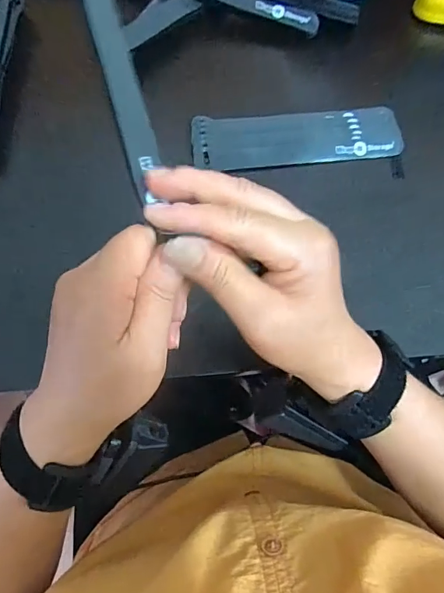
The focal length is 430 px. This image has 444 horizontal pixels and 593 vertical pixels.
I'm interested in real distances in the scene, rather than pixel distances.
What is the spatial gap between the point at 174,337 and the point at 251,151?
24.0cm

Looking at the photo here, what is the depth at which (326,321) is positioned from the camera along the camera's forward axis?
235 mm

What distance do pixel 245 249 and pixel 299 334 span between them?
2.08 inches

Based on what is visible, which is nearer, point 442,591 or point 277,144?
point 442,591

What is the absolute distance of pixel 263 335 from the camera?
227 mm

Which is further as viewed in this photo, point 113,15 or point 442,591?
point 113,15

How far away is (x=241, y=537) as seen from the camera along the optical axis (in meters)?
0.255

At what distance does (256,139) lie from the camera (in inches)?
17.17

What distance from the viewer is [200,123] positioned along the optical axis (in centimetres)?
43.1

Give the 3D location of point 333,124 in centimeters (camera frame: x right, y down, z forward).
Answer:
(10.9, -16.6, 43.7)

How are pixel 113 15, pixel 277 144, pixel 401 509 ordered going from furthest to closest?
pixel 277 144, pixel 401 509, pixel 113 15

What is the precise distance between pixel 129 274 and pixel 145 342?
0.117 feet

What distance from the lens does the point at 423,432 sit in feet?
0.896

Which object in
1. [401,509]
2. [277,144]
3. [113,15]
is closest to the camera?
[113,15]

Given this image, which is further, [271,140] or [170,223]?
[271,140]

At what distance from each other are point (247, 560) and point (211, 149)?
1.128 feet

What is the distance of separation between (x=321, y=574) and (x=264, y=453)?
0.146m

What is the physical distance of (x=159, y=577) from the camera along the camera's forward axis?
229 millimetres

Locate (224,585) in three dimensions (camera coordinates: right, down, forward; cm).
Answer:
(0.2, 15.7, 22.4)

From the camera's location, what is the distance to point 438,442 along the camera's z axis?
0.277 meters

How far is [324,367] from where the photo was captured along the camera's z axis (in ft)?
0.799

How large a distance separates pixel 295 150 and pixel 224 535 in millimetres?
345

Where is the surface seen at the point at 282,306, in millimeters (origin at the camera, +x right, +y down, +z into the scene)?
(31, 6, 223)
